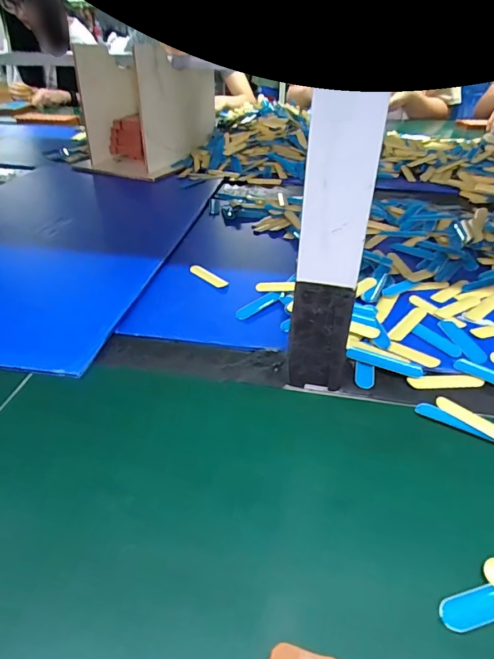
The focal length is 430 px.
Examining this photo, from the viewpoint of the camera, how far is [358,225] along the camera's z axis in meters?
0.26

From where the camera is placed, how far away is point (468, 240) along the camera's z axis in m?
0.53

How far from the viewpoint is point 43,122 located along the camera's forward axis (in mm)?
1332

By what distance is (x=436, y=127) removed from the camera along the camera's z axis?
5.075 feet

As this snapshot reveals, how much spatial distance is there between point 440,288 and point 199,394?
29.7cm

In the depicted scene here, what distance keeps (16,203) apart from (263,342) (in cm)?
72.6

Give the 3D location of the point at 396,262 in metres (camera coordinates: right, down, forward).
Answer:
(0.178, -0.079, 0.512)

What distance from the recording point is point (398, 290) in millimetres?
462

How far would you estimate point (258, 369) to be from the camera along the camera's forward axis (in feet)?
1.19

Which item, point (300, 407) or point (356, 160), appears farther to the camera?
point (300, 407)

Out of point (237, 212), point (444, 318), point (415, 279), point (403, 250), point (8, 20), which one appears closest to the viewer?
point (444, 318)

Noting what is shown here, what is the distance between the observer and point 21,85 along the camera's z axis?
5.854ft

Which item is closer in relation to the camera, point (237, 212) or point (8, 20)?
point (237, 212)

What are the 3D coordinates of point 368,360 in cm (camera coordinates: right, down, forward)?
(10.2, 2.6, 36.3)

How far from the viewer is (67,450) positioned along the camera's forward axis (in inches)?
12.23

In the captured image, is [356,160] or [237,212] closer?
[356,160]

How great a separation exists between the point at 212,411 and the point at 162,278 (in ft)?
0.71

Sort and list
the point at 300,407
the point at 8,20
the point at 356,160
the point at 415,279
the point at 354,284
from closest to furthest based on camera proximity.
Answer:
the point at 356,160, the point at 354,284, the point at 300,407, the point at 415,279, the point at 8,20

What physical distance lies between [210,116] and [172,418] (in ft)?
2.78

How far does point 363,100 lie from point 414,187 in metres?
0.62

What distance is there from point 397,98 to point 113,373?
1.39 meters

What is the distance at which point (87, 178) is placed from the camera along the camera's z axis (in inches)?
32.78

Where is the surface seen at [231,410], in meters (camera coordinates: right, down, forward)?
(-0.012, 0.063, 0.337)
